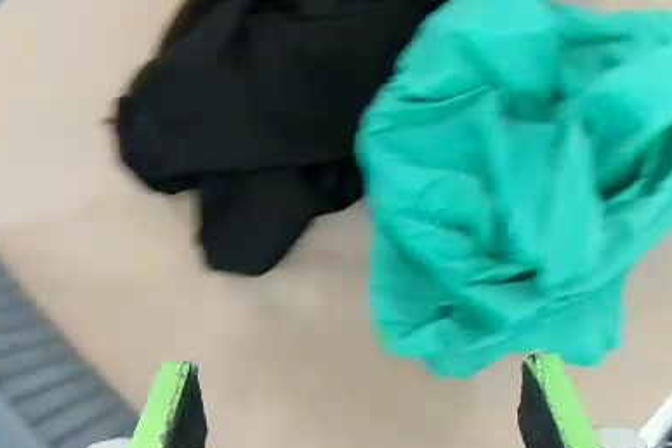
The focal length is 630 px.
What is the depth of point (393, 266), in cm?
36.0
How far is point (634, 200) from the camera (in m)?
0.288
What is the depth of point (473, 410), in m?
0.414
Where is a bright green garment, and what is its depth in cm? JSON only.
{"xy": [542, 134], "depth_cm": 28.7}
